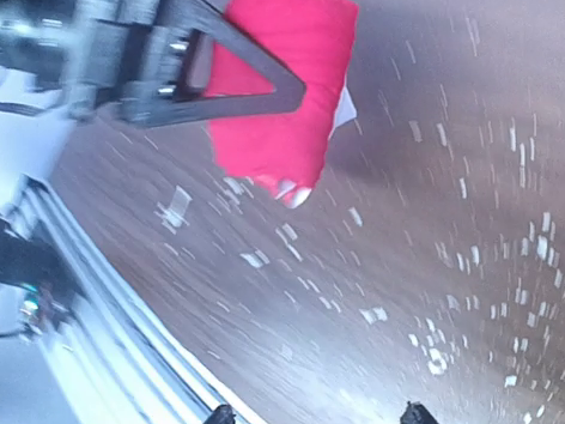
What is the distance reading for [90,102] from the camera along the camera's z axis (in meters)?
0.156

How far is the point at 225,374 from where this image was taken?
0.934 ft

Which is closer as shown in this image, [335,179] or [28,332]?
[335,179]

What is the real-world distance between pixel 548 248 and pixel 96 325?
0.409m

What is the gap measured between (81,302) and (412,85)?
40.0 centimetres

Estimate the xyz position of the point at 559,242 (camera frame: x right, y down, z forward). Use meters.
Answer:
(0.154, 0.018, 0.189)

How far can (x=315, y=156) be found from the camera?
0.208 m

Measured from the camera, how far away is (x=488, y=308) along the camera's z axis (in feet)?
0.664

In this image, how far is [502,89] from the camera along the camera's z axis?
232 mm

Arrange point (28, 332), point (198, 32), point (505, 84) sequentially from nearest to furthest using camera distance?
point (198, 32) → point (505, 84) → point (28, 332)

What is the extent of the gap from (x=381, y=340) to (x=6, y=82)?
62.9cm

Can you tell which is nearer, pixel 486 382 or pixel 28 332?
pixel 486 382

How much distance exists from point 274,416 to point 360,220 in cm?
14.5

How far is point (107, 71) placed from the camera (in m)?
0.162

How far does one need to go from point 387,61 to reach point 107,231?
13.14 inches

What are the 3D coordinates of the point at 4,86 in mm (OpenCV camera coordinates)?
(-437, -191, 513)

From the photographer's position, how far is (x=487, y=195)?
8.69 inches

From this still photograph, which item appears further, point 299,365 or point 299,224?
point 299,224

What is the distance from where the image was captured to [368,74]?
29.4 centimetres

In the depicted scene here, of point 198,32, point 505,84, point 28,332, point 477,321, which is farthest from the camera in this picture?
point 28,332

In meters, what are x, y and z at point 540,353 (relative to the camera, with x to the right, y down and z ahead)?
(0.138, 0.078, 0.179)

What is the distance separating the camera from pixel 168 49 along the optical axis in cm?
17.4

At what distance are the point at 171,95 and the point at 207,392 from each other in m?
0.221
